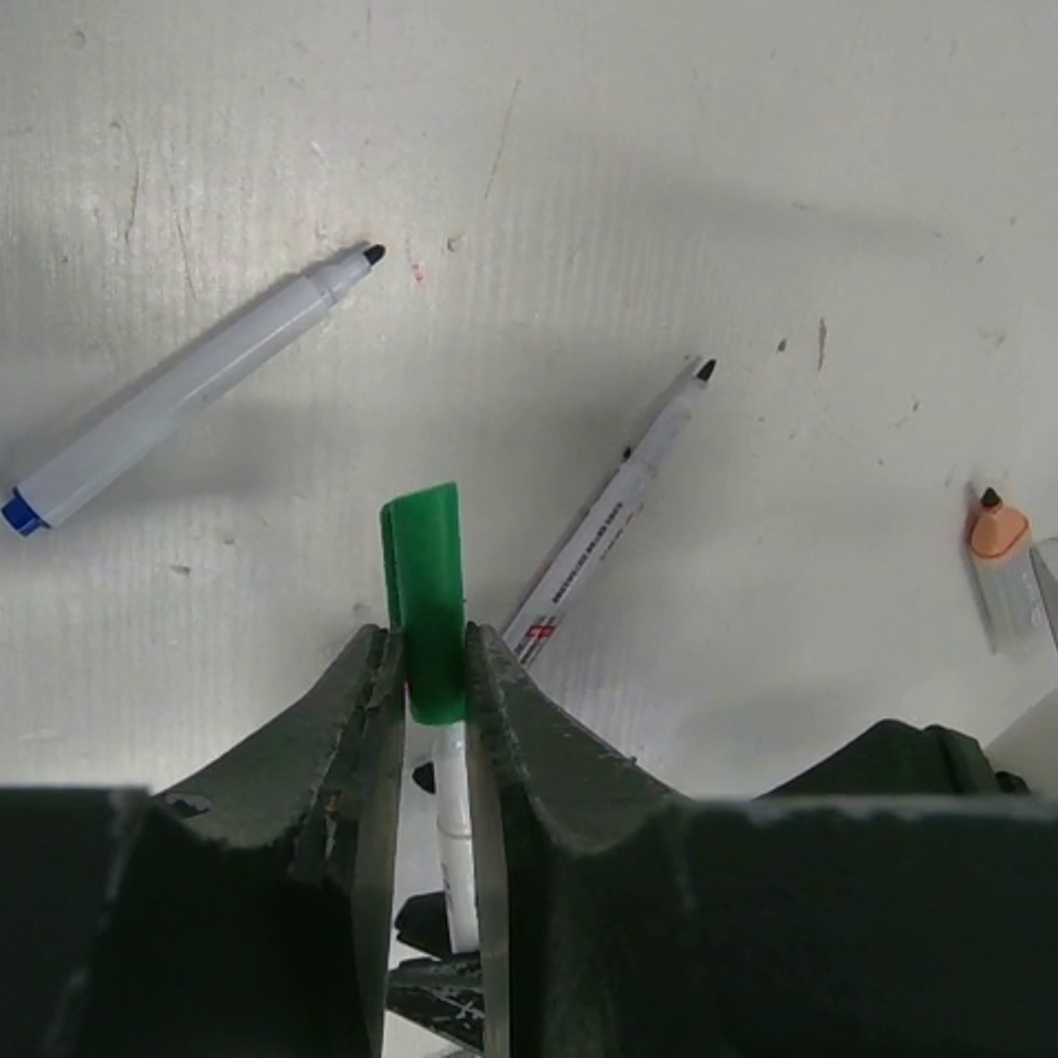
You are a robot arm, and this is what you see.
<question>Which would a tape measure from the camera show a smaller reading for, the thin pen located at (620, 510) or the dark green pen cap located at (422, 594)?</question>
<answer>The dark green pen cap</answer>
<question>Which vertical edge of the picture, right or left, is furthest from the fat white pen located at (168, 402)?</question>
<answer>Right</answer>
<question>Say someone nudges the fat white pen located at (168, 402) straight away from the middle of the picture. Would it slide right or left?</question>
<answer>Left</answer>
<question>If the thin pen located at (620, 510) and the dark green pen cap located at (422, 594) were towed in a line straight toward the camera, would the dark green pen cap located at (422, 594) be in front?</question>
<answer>Yes</answer>
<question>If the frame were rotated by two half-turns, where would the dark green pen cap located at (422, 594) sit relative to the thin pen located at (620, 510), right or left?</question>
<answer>Left</answer>
